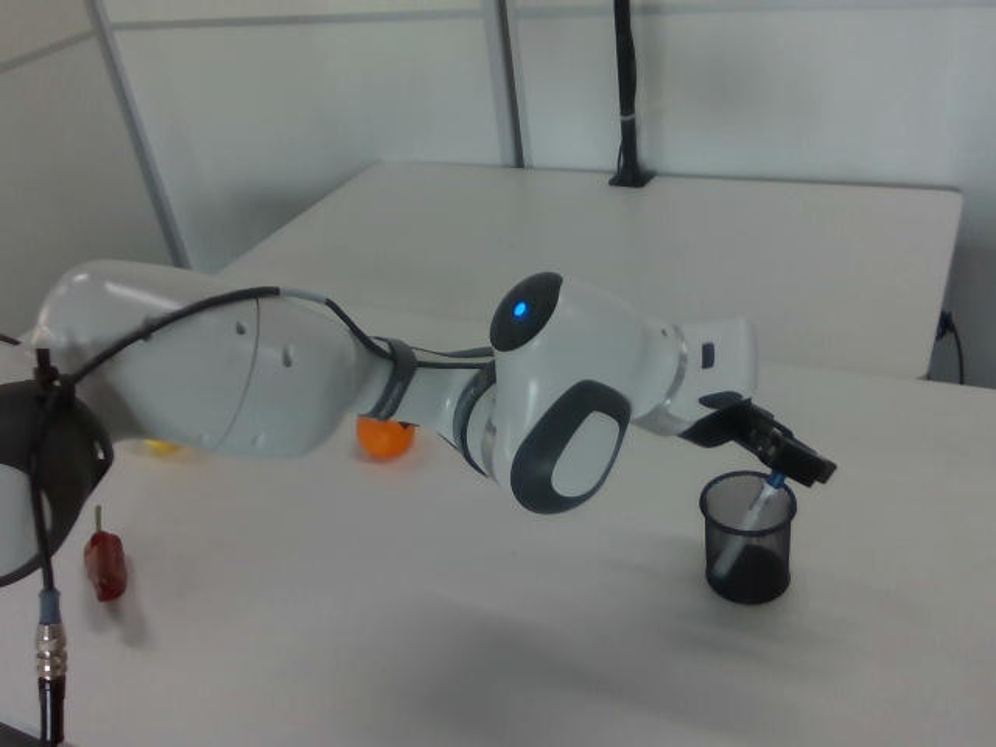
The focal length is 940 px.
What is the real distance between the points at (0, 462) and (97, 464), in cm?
5.9
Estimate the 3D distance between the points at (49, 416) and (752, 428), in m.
0.55
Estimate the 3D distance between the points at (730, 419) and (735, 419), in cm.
0.5
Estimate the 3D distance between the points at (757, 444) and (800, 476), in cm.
4.5
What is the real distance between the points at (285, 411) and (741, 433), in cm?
40.3
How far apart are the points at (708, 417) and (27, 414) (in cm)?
50.6
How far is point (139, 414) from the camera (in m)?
0.56
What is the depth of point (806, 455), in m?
0.79
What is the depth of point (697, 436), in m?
0.79
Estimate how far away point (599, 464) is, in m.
0.71
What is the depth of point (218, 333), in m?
0.56
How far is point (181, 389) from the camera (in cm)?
55.4
